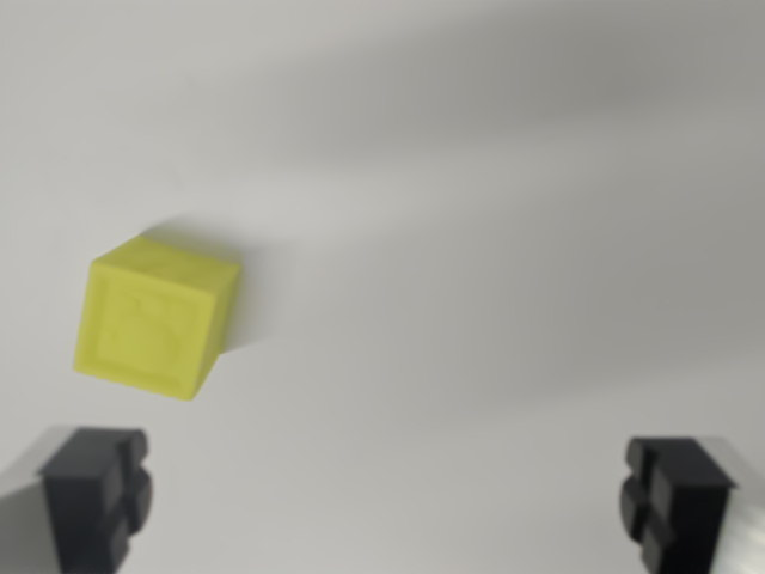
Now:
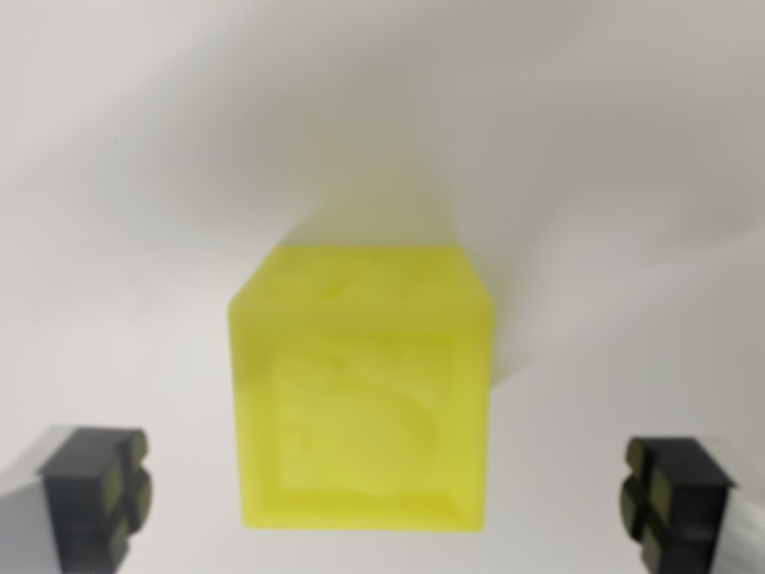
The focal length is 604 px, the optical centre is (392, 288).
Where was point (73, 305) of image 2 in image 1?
[11, 236]
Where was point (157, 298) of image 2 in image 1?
[61, 245]
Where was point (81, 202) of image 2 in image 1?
[33, 182]
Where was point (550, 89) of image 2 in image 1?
[302, 197]
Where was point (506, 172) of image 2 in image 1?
[272, 232]
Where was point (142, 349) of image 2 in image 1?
[45, 272]
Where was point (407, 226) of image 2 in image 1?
[213, 245]
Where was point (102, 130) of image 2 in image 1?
[55, 148]
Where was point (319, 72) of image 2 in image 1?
[183, 153]
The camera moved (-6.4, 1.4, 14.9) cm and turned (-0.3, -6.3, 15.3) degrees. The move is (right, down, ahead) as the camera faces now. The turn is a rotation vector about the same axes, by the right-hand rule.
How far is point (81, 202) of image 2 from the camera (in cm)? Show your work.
Match in image 1: (33, 182)
Lens distortion: small
Corrected for the turn = (33, 182) rotated by (0.3, 6.3, -15.3) degrees = (103, 269)
Parallax in y = 269 - 202 = 67 px
Pixels from centre = 269 - 288 = -19 px
Depth = (focal length * move down - pixels from centre * move ahead) / parallax = (604 * 1.4 - (-19) * 14.9) / 67 = (845.6 - (-283.1)) / 67 = 1128.7 / 67 = 16.8 cm
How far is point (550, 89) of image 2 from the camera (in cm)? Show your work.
Match in image 1: (302, 197)
Lens distortion: small
Corrected for the turn = (302, 197) rotated by (0.3, 6.3, -15.3) degrees = (347, 213)
Parallax in x = 347 - 550 = -203 px
Pixels from centre = 347 - 392 = -45 px
Depth = (focal length * move right - pixels from centre * move ahead) / parallax = (604 * (-6.4) - (-45) * 14.9) / (-203) = (-3865.6 - (-670.5)) / (-203) = -3195.1 / (-203) = 15.7 cm
